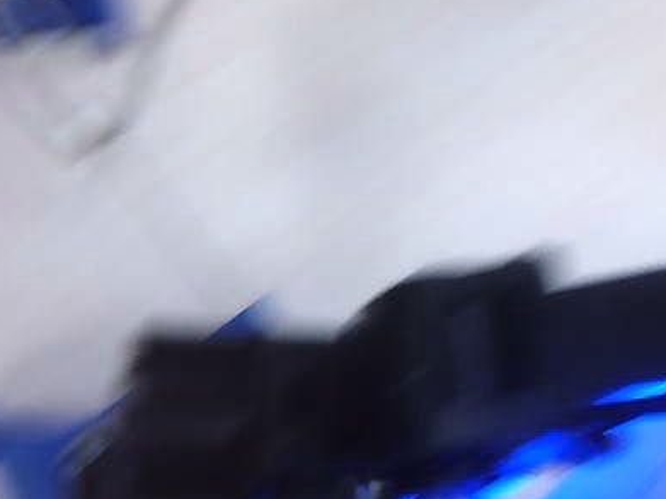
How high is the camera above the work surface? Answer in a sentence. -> The lens's height over the work surface is 46.8 cm.
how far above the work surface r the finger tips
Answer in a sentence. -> To bring its tips level with the work surface, the hand must descend 36.6 cm.
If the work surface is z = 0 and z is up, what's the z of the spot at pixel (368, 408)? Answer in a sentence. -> The spot at pixel (368, 408) is 22.6 cm above the work surface.
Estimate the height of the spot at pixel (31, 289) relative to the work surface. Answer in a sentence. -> Relative to the work surface, the height of the spot at pixel (31, 289) is 0.0 cm.
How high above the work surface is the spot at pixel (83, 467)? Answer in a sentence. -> The spot at pixel (83, 467) is 12.0 cm above the work surface.
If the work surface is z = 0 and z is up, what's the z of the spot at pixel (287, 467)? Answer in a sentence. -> The spot at pixel (287, 467) is 22.4 cm above the work surface.
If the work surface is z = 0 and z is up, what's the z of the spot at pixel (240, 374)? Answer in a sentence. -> Measured up from the work surface, the spot at pixel (240, 374) is at 22.1 cm.
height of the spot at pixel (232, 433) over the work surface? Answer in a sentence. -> Relative to the work surface, the height of the spot at pixel (232, 433) is 22.3 cm.
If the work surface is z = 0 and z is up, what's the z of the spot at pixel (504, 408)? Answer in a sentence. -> Measured up from the work surface, the spot at pixel (504, 408) is at 26.9 cm.
